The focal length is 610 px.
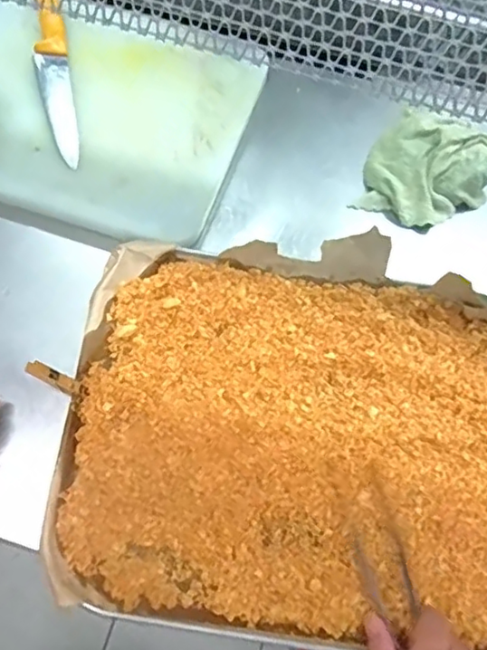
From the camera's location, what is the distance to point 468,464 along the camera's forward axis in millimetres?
614

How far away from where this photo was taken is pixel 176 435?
590 millimetres

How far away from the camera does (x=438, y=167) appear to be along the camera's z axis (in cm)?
75.3

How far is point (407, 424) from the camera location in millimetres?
622

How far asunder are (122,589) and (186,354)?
0.753 ft

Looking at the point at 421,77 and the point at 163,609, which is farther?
the point at 163,609

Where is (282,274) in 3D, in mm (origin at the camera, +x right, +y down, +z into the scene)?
(43, -57, 682)

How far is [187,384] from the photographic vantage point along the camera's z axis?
621 mm

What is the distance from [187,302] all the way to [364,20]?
0.422m

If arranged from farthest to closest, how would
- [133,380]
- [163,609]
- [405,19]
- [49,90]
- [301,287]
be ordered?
1. [49,90]
2. [301,287]
3. [133,380]
4. [163,609]
5. [405,19]

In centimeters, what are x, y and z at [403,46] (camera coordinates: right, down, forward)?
(6.9, -12.1, 26.4)

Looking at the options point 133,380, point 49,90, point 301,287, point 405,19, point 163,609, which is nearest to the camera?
point 405,19

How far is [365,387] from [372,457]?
0.245ft

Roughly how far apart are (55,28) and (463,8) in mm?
692

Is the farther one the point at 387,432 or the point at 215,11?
the point at 387,432

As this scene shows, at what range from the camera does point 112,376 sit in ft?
1.994

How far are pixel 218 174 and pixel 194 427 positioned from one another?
325mm

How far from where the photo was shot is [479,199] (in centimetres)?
78.0

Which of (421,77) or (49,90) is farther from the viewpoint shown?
(49,90)

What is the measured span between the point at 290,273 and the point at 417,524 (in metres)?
0.284

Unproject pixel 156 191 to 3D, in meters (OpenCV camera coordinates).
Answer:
(-0.104, -0.158, 0.708)

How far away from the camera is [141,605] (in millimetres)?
513

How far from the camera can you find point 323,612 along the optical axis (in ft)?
1.765
